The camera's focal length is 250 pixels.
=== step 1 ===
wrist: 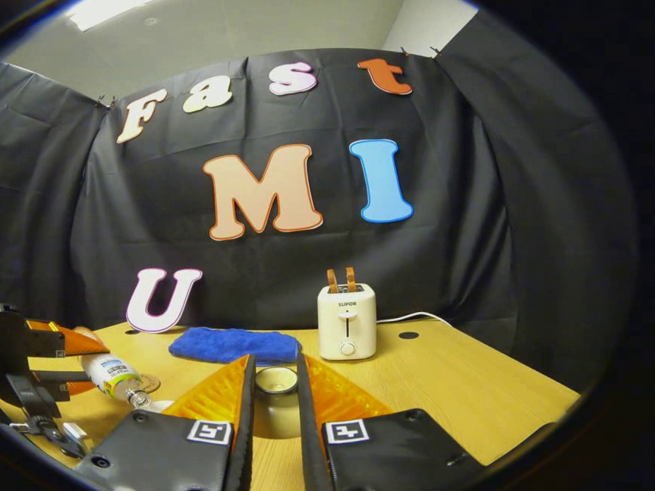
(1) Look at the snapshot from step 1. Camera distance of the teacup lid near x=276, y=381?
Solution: 11.5 centimeters
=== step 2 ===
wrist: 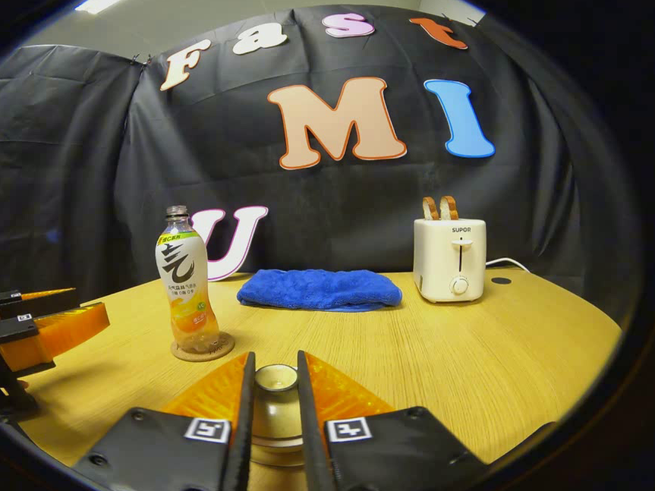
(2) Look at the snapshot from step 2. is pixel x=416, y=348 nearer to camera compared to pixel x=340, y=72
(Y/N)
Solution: Y
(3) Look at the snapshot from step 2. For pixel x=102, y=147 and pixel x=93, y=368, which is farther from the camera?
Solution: pixel x=102, y=147
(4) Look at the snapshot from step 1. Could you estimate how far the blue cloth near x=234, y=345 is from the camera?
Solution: 51.6 centimeters
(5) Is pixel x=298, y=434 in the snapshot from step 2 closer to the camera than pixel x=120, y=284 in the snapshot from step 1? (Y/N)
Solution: Y
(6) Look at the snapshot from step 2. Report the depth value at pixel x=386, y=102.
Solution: 60.7 centimeters
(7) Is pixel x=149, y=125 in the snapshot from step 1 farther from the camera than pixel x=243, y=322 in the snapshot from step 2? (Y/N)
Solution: Y
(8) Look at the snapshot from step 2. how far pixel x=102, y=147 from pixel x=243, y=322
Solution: 109.8 centimeters
